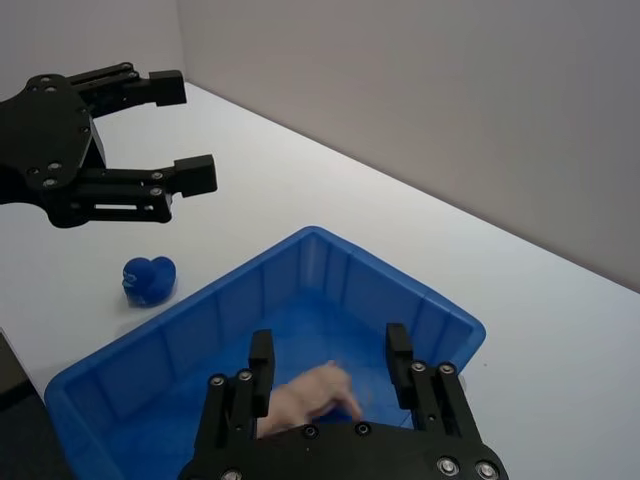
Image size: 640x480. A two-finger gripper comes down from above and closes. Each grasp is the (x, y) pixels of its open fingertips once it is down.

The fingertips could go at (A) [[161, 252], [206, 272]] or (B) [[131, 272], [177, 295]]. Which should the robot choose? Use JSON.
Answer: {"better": "B", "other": "misses"}

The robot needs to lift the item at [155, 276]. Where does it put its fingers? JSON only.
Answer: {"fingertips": [[129, 305], [177, 262]]}

